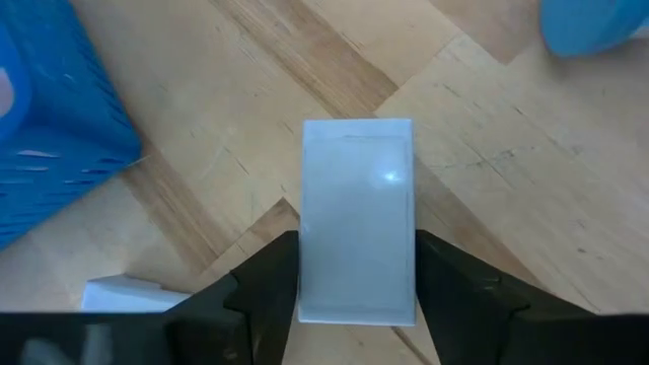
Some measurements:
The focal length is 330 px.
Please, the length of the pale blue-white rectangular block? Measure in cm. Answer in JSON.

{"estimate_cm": 5.8}

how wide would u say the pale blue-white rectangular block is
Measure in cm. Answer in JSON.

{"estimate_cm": 3.3}

